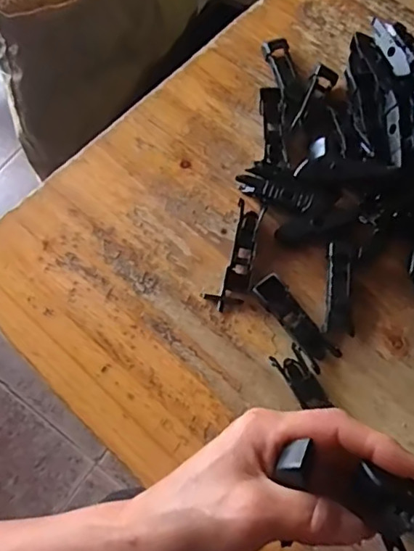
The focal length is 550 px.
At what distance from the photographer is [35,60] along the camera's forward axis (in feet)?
2.346

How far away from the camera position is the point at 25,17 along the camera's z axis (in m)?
0.621

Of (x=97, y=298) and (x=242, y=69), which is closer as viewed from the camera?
(x=97, y=298)

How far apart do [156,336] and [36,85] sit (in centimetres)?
54.6

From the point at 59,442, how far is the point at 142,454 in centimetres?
80.3

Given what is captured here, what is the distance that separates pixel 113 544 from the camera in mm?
257

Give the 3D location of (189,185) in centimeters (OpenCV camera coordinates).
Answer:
(-1.2, -6.6, 39.8)

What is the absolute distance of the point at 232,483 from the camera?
0.248 metres

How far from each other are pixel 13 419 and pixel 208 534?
940 millimetres

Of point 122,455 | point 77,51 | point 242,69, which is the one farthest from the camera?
point 77,51

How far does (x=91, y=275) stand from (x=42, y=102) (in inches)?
21.07

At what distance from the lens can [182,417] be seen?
1.125 feet

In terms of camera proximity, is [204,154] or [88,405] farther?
[204,154]

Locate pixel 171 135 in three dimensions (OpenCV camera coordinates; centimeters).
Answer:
(-2.7, -10.6, 41.4)

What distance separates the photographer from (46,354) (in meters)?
0.361

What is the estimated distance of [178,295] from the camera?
37.1cm

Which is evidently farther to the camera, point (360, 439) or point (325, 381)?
point (325, 381)

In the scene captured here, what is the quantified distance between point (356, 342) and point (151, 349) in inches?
5.26

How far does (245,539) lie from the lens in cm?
23.3

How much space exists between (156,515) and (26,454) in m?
0.904

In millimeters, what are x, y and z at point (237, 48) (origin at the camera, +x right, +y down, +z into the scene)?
(25, -182, 433)

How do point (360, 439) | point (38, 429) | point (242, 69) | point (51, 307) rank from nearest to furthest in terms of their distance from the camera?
point (360, 439) → point (51, 307) → point (242, 69) → point (38, 429)

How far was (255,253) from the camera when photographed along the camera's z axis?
0.370m
